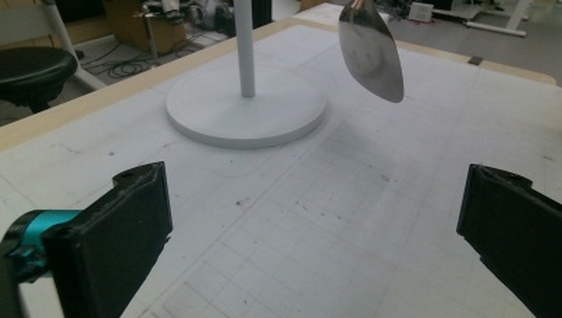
distance pixel (195, 239) to the spoon bowl at (370, 50): 22 centimeters
distance from pixel (340, 222) to pixel (369, 268): 5 centimeters
the spoon bowl at (370, 50) range from camera: 27 centimeters
straight-line distance pixel (38, 31) to pixel (59, 84): 101 centimeters
pixel (340, 222) depth estimate: 26 centimeters
real distance pixel (117, 135) to pixel (536, 207): 37 centimeters
farther one between pixel (59, 84) and pixel (117, 135): pixel (59, 84)
pixel (536, 207) depth: 7 centimeters
